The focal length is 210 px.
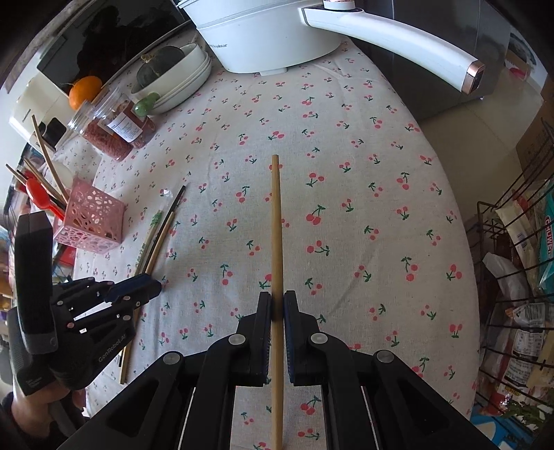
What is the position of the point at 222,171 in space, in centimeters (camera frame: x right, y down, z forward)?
(-6.1, -7.8, 21.7)

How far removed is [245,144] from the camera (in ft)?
0.714

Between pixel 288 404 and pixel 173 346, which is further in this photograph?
pixel 173 346

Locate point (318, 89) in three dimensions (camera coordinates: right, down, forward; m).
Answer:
(0.050, -0.194, 0.214)

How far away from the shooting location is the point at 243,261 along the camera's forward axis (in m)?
0.179

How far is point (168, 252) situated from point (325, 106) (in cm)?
23.9

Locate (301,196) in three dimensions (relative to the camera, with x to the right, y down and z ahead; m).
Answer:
(0.020, -0.041, 0.181)

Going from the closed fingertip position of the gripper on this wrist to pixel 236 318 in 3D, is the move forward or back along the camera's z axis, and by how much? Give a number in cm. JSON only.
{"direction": "forward", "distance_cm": 3.7}

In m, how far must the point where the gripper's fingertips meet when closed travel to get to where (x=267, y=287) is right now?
0.039

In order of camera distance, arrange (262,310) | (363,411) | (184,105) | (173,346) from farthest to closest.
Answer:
1. (184,105)
2. (173,346)
3. (262,310)
4. (363,411)

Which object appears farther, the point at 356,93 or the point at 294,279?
the point at 356,93

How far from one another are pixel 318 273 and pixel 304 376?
9.8cm

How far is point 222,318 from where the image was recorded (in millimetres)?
169

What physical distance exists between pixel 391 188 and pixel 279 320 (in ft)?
0.452

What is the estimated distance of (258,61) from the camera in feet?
0.714

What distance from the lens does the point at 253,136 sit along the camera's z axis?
8.57 inches

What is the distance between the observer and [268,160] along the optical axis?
0.203 metres

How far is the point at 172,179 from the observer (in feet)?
0.780

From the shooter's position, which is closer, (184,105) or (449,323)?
(449,323)

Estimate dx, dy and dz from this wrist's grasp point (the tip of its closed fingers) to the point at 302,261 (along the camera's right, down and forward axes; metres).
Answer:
(0.017, -0.022, 0.035)

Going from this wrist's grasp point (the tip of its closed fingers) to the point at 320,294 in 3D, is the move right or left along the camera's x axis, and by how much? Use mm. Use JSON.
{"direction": "right", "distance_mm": 30}

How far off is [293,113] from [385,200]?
14.5 centimetres

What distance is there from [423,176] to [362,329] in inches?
5.57

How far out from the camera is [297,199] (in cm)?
18.1

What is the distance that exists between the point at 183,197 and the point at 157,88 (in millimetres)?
213

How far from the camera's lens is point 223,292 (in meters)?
0.176

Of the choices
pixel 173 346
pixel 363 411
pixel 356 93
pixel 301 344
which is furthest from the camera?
pixel 356 93
